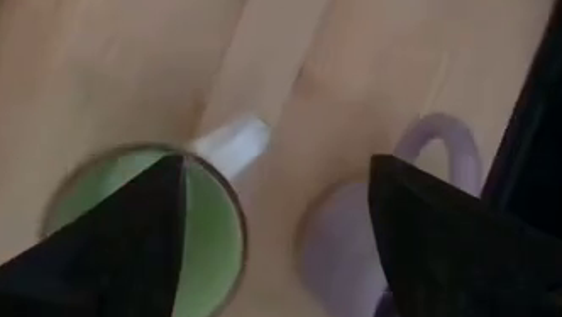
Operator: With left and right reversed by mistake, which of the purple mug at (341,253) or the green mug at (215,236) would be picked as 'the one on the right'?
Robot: The green mug.
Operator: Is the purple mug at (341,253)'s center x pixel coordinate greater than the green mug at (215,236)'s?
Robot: Yes.
